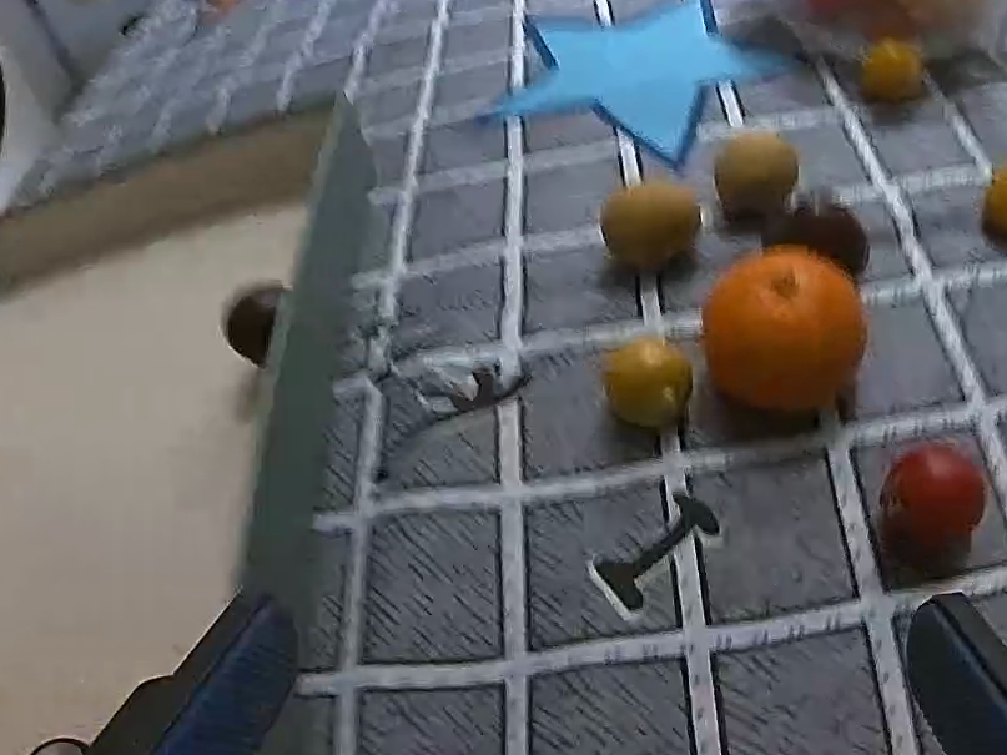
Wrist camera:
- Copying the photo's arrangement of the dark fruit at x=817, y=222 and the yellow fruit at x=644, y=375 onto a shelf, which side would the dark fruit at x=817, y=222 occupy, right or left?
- right
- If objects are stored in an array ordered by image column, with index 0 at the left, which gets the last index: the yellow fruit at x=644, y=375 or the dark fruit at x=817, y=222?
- the dark fruit
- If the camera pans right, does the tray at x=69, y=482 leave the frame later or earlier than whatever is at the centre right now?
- earlier
